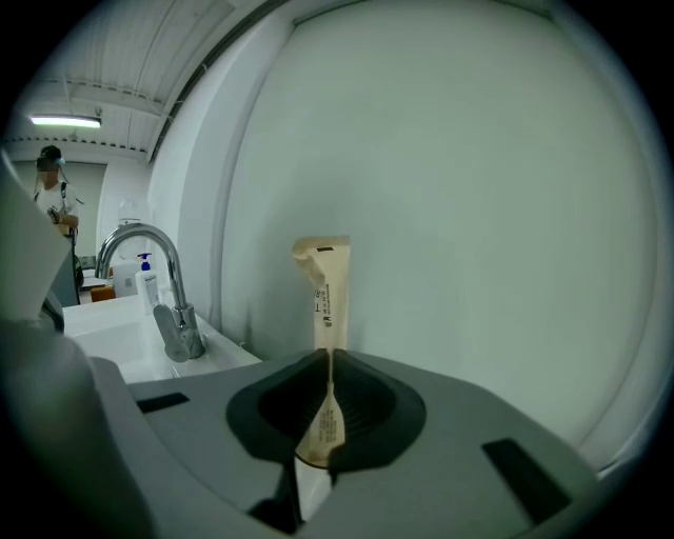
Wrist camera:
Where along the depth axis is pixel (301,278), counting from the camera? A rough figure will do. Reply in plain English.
I'd estimate 35 cm.
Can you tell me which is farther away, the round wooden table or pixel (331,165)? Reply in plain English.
I can't see the round wooden table here.
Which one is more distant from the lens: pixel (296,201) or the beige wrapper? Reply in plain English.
Looks like pixel (296,201).
